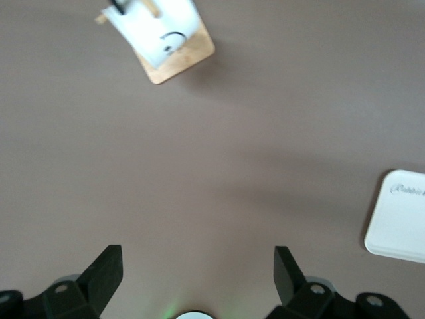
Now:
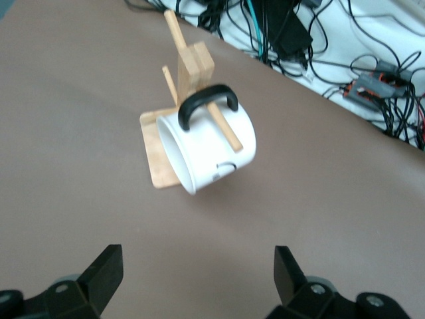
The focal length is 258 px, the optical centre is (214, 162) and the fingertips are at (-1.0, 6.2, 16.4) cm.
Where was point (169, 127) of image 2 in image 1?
[110, 17]
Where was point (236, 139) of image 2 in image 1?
[151, 4]
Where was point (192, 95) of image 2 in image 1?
out of view
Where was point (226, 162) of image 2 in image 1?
[168, 32]
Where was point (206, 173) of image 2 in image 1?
[156, 48]
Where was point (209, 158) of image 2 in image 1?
[151, 33]
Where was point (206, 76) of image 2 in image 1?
out of view
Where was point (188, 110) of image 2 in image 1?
out of view
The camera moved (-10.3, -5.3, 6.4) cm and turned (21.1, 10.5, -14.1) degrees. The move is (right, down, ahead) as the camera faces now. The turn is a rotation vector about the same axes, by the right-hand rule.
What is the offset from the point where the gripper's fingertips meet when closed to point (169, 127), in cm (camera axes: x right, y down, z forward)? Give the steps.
Same point in image 1: (110, 17)
Lens distortion: small
With the camera's turn undone = (110, 17) rotated by (-21.1, -10.5, 14.1) degrees = (96, 94)
Shift in x = 96 − 169 = -73 px
Pixels from centre = 96 − 214 = -118 px
Depth = (focal length × move right − pixels from centre × move ahead) / shift = (258 × (-10.3) − (-118) × 6.4) / (-73) = (-2657.4 − (-755.2)) / (-73) = -1902.2 / (-73) = 26.1 cm
Right of the camera = (x − centre x) × depth / focal length = (169 − 214) × 26.1 / 258 = -4.6 cm
Down from the camera = (y − centre y) × depth / focal length = (127 − 162) × 26.1 / 258 = -3.5 cm
From the fingertips = (right, down, depth) − fingertips = (-4.6, -3.5, 26.1) − (-1.0, 6.2, 16.4) = (-3.6, -9.7, 9.7) cm
Between the fingers? no
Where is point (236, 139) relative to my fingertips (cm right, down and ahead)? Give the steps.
Same point in image 1: (151, 4)
Lens distortion: small
With the camera's turn undone = (151, 4) rotated by (-21.1, -10.5, 14.1) degrees = (138, 96)
Shift in x = 138 − 236 = -98 px
Pixels from centre = 138 − 214 = -76 px
Depth = (focal length × move right − pixels from centre × move ahead) / shift = (258 × (-10.3) − (-76) × 6.4) / (-98) = (-2657.4 − (-486.4)) / (-98) = -2171 / (-98) = 22.2 cm
Right of the camera = (x − centre x) × depth / focal length = (236 − 214) × 22.2 / 258 = 1.9 cm
Down from the camera = (y − centre y) × depth / focal length = (139 − 162) × 22.2 / 258 = -2.0 cm
From the fingertips = (right, down, depth) − fingertips = (1.9, -2.0, 22.2) − (-1.0, 6.2, 16.4) = (2.9, -8.2, 5.8) cm
Between the fingers? no
